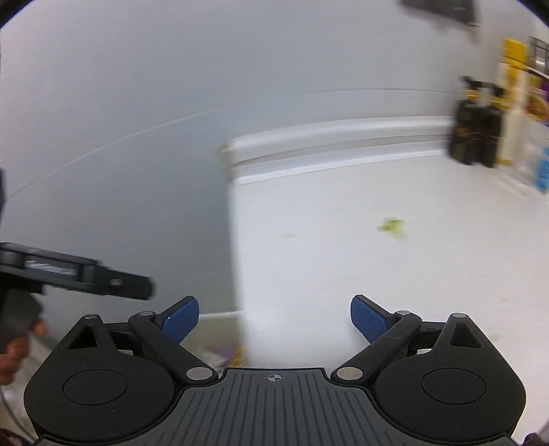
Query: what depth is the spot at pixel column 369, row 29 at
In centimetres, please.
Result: 29.5
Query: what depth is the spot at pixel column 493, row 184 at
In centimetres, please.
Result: 35.7
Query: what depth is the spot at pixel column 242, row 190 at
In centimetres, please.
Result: 42.0
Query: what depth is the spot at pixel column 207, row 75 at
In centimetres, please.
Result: 32.3
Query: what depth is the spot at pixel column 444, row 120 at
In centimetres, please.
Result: 40.7
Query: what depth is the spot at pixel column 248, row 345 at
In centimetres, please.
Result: 22.9
